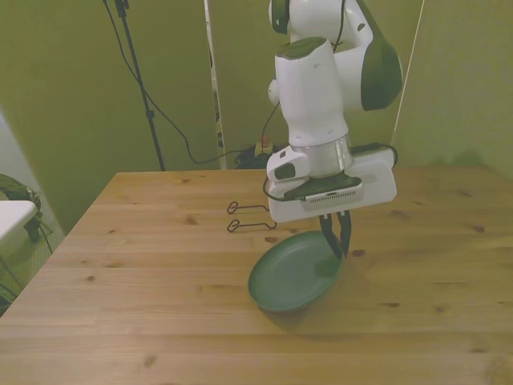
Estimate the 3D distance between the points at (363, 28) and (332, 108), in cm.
19.7
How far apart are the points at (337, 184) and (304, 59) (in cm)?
18.7
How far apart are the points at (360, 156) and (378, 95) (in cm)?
9.0
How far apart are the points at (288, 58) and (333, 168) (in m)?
0.156
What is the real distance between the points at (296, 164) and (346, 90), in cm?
13.3
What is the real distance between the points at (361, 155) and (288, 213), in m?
0.142
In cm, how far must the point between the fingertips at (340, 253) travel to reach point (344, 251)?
1.7
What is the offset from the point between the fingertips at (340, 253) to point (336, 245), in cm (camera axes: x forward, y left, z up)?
-1.9, 1.2, 1.6
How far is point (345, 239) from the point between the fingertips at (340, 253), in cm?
3.8
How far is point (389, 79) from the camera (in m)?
0.436
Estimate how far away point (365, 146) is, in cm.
45.6
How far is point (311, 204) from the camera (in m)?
0.487
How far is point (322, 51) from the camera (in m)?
0.384
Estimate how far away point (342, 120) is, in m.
0.427
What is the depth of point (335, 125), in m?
0.417
